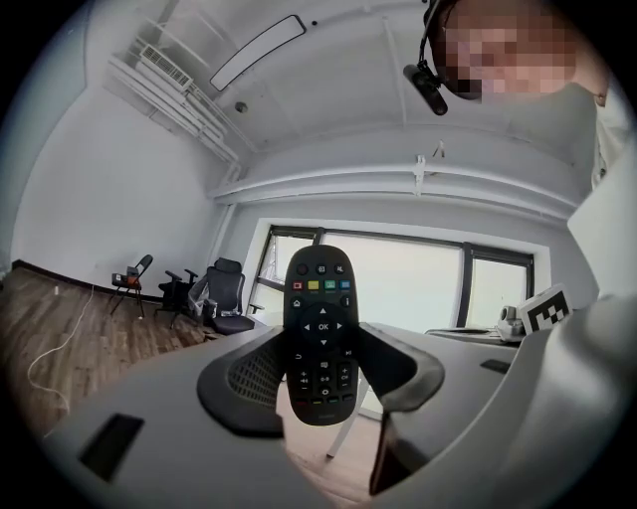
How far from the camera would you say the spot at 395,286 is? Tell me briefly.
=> The depth is 1.45 m.
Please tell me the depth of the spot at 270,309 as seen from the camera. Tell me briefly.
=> That's 2.03 m.
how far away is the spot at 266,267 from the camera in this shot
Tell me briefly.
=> Its depth is about 2.31 m.
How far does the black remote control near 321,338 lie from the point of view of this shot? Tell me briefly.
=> Estimated at 0.10 m.
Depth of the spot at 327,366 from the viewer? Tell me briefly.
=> The depth is 0.10 m.
